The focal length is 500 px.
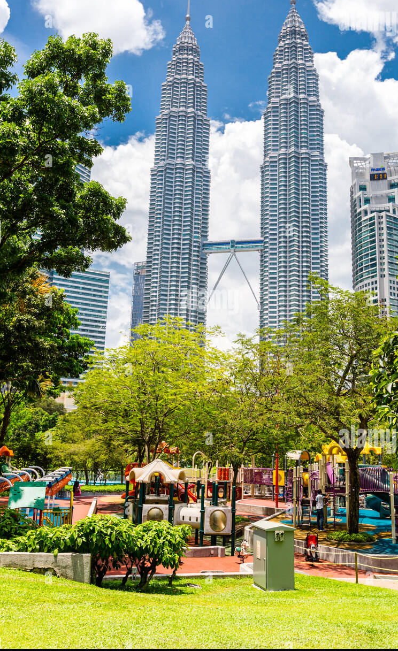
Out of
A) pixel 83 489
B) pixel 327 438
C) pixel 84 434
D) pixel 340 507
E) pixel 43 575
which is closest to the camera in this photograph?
pixel 43 575

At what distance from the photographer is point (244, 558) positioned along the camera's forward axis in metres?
16.9

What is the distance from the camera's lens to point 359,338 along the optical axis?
20.7 metres

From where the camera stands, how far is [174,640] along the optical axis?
6.13m

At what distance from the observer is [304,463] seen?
42.3 metres

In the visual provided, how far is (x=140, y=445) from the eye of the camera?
33691 mm

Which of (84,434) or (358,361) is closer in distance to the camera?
(358,361)

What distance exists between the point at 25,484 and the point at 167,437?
15.6 meters

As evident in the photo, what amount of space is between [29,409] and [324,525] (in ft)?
107

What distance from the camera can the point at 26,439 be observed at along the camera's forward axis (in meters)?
44.3

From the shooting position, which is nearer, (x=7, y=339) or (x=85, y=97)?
(x=85, y=97)

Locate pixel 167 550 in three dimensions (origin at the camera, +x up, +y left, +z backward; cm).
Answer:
(-492, 69, -1082)

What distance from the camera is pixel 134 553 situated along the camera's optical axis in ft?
35.2

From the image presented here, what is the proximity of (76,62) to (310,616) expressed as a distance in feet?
53.3

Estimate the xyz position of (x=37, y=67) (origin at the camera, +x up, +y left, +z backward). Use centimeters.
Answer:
(802, 503, -1552)

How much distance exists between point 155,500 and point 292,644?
14.1m

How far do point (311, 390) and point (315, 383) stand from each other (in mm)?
408

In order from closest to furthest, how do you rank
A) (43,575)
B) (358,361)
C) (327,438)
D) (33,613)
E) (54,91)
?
(33,613) < (43,575) < (54,91) < (358,361) < (327,438)

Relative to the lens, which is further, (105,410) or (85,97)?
(105,410)

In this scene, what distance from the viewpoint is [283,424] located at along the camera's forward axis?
2183cm

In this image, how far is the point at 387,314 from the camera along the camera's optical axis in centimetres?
2495

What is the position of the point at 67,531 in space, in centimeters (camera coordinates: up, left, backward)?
(-451, 287, -1089)
